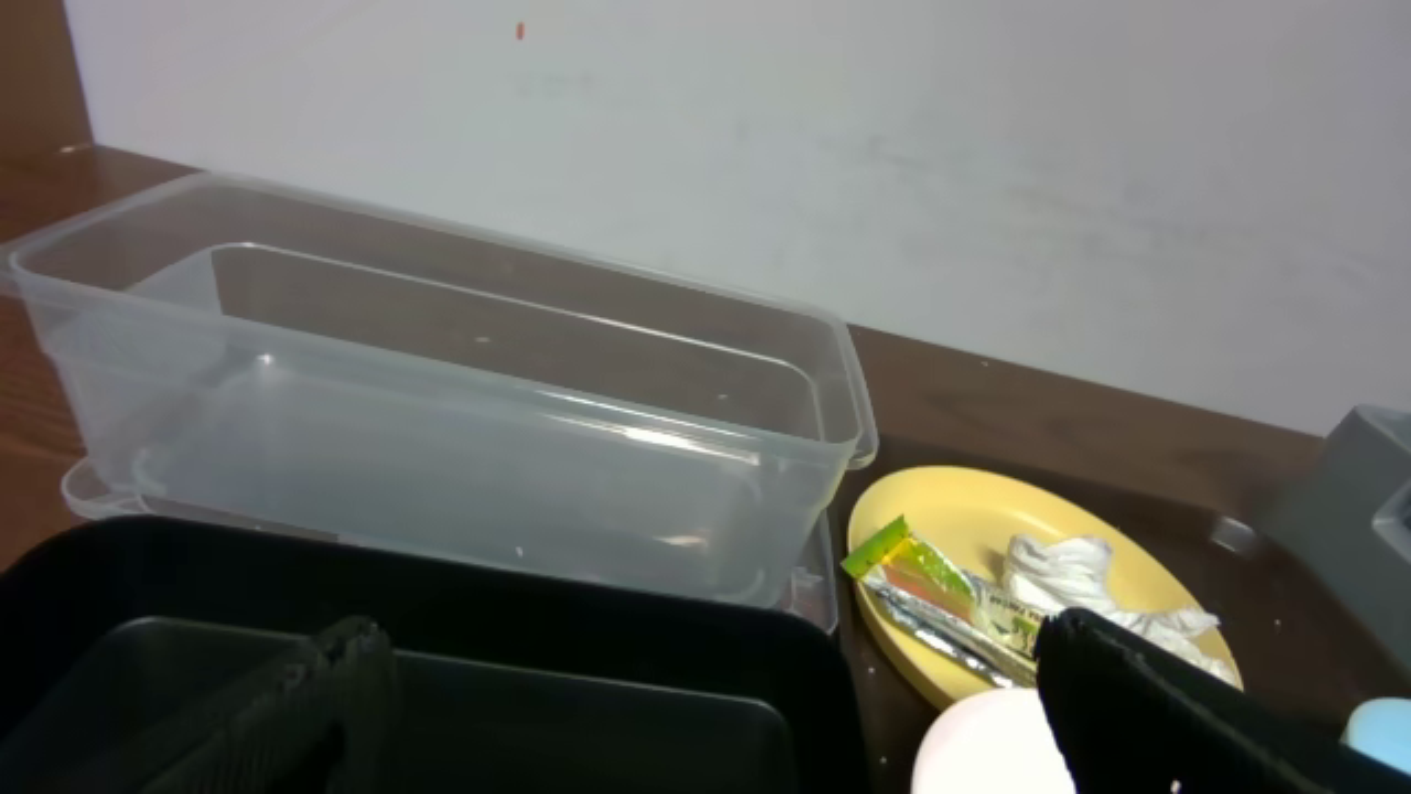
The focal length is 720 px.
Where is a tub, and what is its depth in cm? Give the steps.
Position in the image: (442, 376)
Edges: (33, 328), (873, 452)
Size in pixels = √((873 - 33)² + (452 - 328)²) = 849 px
Actual size ≈ 30.1 cm
Distance from the camera = focal length × actual size / size in pixels = 720 × 30.1 / 849 = 25.5 cm
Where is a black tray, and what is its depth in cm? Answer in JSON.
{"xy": [552, 662], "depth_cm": 27.0}
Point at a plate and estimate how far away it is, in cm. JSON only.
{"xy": [1147, 578], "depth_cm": 37.3}
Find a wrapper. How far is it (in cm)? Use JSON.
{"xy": [938, 592], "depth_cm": 33.2}
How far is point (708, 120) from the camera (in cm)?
54.8
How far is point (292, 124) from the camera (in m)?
0.58
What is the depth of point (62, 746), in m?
0.21
